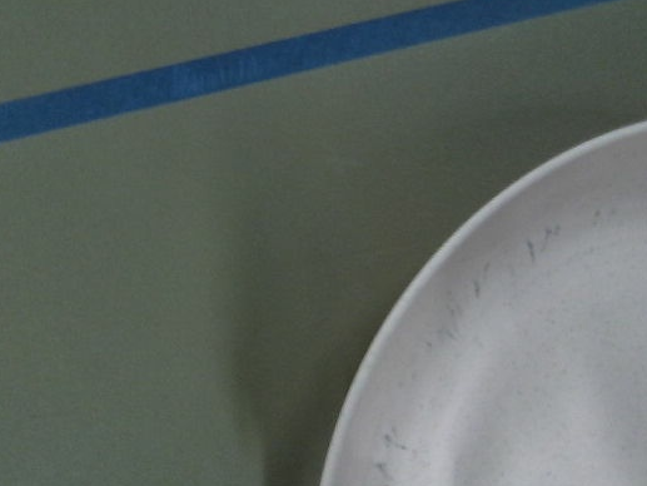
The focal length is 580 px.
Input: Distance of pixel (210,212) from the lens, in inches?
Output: Close to 6.4 inches.
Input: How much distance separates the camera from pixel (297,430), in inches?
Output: The depth is 6.5 inches.
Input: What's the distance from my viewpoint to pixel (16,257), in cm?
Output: Depth: 15.5 centimeters.
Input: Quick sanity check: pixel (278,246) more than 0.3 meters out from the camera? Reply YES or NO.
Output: NO
